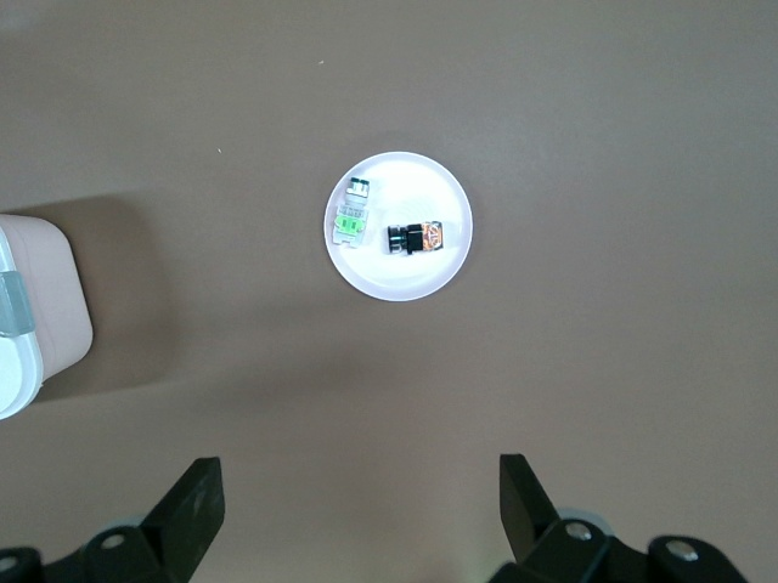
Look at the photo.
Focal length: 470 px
would the plate be more than 44 centimeters across
Return JSON.
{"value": false}

